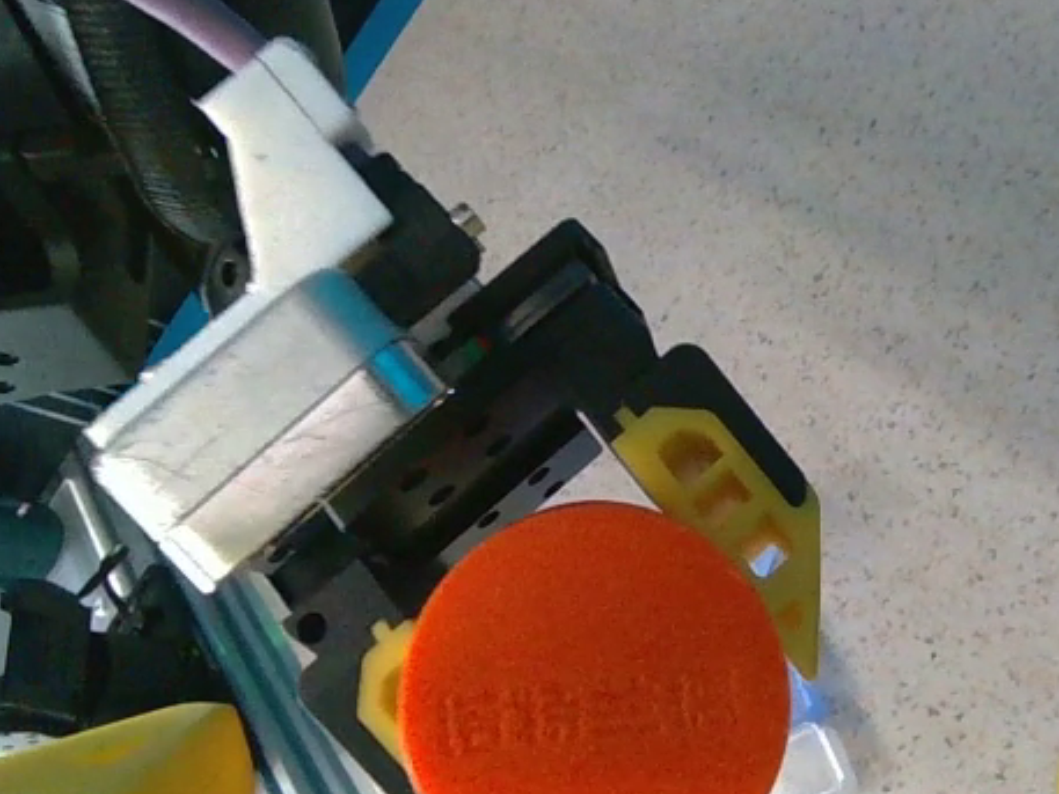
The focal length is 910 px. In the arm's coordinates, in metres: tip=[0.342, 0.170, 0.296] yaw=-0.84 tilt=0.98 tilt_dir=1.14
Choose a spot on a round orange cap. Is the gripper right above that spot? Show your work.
Round orange cap: at (596, 702)
Where the gripper would land: (747, 757)
Error right in the picture ~ -0.015 m
Error up in the picture ~ 0.006 m
Picture right, in the arm's axes = (cos(yaw), sin(yaw)) = (cos(-0.84), sin(-0.84)) = (0.667, -0.745)
Picture up, in the arm's axes = (-sin(yaw), cos(yaw)) = (0.745, 0.667)
Move = error right * picture right + error up * picture up = -0.015 * (0.667, -0.745) + 0.006 * (0.745, 0.667) = (-0.006, 0.015) m
Goal = tip + move = (0.342, 0.170) + (-0.006, 0.015) = (0.336, 0.185) m
Length of the move = sqrt((-0.006)**2 + 0.015**2) = 0.016 m
Lined up (within 0.02 m)? 0.016 < 0.02, so yes
